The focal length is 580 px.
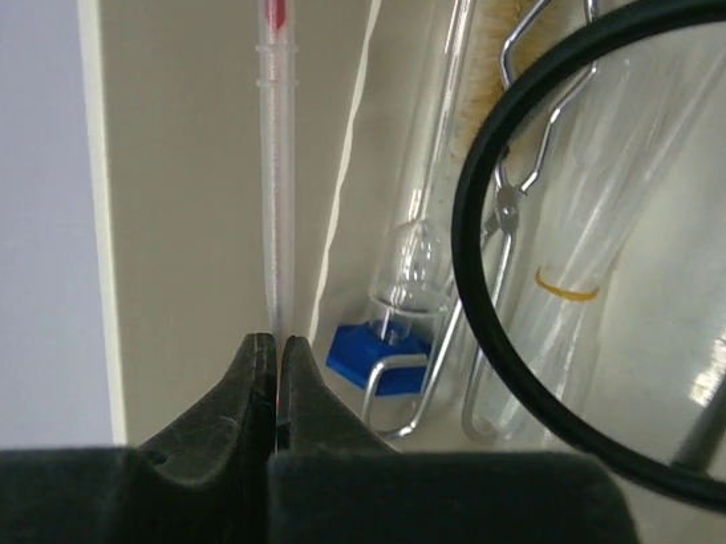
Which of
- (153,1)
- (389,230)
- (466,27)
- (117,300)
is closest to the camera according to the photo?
(153,1)

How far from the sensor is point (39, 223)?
1.140ft

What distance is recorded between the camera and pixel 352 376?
0.270 m

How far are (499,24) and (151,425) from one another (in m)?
0.198

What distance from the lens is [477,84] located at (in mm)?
218

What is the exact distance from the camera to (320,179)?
0.796 feet

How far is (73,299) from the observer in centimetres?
38.7

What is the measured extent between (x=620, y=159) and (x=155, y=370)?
18.5cm

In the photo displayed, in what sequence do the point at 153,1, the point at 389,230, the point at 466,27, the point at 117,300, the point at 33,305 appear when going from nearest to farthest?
the point at 153,1 → the point at 117,300 → the point at 466,27 → the point at 389,230 → the point at 33,305

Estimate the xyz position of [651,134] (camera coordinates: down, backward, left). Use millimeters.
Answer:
(-45, -199, -94)

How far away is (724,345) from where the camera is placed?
20.9 centimetres

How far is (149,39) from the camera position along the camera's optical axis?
152mm

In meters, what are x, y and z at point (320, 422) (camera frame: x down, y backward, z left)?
(0.023, -0.088, 0.007)

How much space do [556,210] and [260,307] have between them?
12.7 cm

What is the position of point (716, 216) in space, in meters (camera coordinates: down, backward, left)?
(-0.018, -0.197, -0.113)

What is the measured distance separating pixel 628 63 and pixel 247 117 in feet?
0.415

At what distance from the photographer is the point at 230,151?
19.9 cm

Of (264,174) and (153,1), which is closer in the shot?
(153,1)

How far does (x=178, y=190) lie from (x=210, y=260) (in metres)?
0.038

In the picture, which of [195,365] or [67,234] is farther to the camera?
[67,234]

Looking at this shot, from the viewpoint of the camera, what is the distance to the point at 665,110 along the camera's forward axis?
0.639 ft

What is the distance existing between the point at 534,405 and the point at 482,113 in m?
0.134

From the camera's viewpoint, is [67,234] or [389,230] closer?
[389,230]
